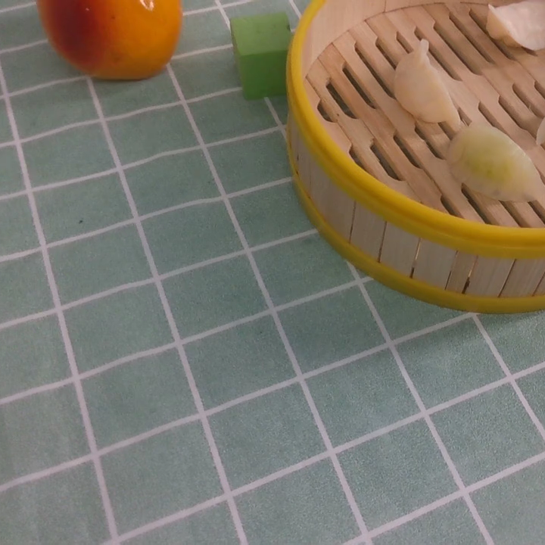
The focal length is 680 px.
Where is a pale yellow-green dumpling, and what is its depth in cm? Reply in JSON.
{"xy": [489, 161], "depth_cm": 35.5}
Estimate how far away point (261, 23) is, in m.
0.42
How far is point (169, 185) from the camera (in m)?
0.39
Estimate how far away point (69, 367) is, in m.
0.33
